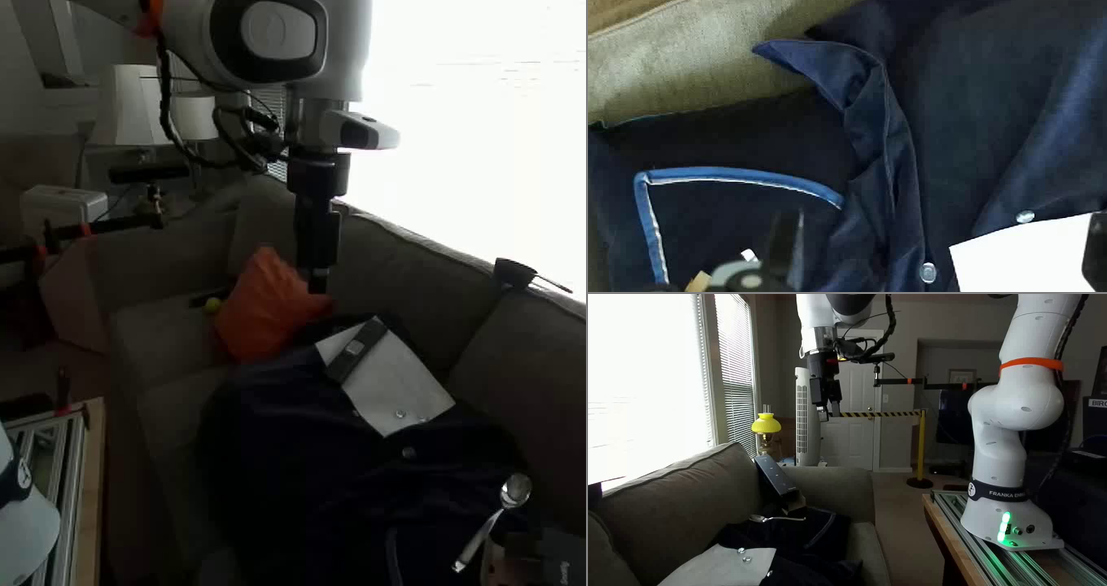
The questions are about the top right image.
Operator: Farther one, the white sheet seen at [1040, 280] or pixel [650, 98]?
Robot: I think pixel [650, 98].
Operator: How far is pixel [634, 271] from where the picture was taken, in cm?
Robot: The depth is 64.3 cm.
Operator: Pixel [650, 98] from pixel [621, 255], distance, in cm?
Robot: About 21.7 cm.
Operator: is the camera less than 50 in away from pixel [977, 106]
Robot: Yes
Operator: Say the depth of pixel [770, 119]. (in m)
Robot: 0.672 m from the camera.
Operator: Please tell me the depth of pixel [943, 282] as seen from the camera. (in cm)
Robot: 58.0 cm, roughly.
